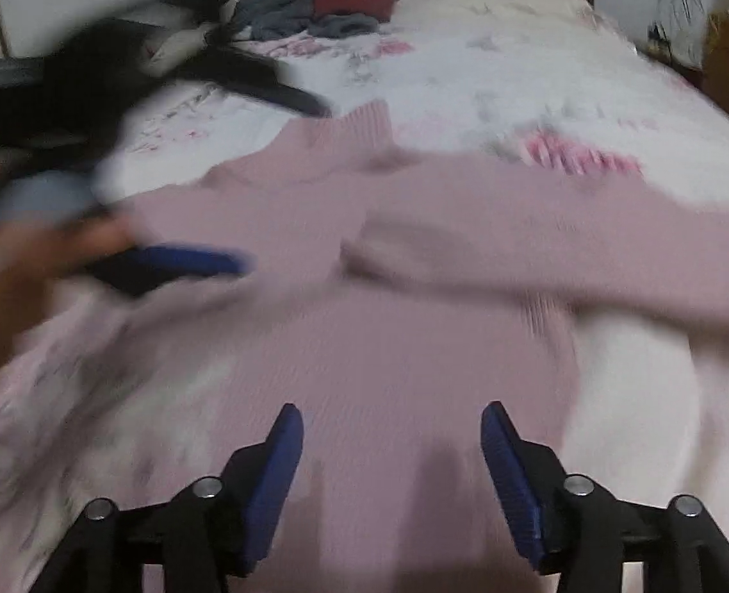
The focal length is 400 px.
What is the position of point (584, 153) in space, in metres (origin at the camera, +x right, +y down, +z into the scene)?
(0.192, -0.129, 0.291)

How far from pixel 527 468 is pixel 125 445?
0.189 metres

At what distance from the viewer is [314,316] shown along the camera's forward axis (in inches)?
8.26

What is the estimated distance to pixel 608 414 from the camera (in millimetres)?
139

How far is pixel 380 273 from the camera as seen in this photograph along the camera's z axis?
0.225 meters

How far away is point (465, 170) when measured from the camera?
29.5 centimetres

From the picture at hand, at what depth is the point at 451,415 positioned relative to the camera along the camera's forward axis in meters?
0.154

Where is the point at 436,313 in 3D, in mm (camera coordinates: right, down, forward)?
(36, 9, 195)

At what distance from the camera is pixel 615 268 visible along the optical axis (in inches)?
7.63

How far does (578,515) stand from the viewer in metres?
0.059

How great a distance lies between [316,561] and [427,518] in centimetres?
4.4

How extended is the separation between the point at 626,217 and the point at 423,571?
0.824ft

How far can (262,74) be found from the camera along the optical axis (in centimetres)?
13.0

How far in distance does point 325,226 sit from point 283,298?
7.1 centimetres

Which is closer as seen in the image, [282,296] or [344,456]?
[344,456]

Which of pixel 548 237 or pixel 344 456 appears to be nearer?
pixel 344 456

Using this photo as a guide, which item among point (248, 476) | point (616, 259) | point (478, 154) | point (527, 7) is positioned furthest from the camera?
point (527, 7)

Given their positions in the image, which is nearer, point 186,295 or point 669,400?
point 669,400

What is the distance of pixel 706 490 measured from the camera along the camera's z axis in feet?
0.327

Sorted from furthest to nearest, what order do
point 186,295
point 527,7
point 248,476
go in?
point 527,7, point 186,295, point 248,476

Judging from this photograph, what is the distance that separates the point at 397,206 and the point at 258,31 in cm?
104.2

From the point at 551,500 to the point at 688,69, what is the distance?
1.851 meters

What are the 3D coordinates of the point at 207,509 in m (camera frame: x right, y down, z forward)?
(-0.033, 0.043, 0.067)
